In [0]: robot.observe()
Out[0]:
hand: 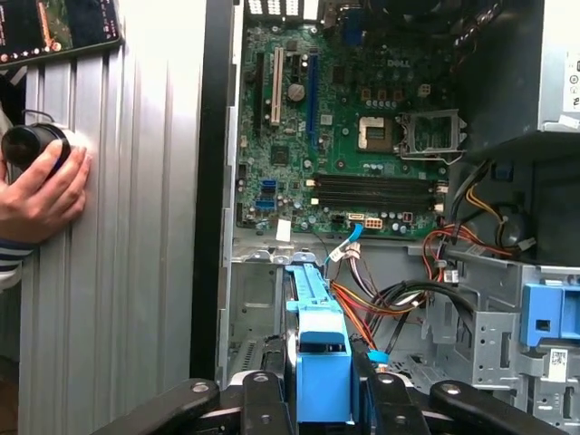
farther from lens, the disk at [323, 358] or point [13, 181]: point [13, 181]
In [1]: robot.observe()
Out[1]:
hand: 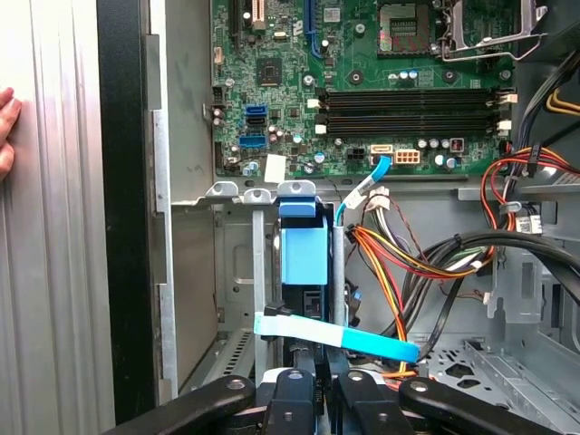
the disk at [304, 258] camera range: 17 centimeters
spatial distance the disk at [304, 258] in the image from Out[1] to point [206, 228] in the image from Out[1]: 16 centimeters
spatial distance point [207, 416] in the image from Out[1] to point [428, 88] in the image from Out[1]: 29 centimeters
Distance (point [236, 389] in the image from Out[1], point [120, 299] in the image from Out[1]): 8 centimeters
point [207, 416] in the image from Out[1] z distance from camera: 9 centimeters
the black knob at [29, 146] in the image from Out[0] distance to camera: 39 centimeters
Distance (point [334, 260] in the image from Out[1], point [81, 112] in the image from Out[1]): 29 centimeters
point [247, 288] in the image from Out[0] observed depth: 44 centimeters
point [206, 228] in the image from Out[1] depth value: 30 centimeters
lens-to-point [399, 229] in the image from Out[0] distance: 42 centimeters
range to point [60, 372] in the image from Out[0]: 44 centimeters
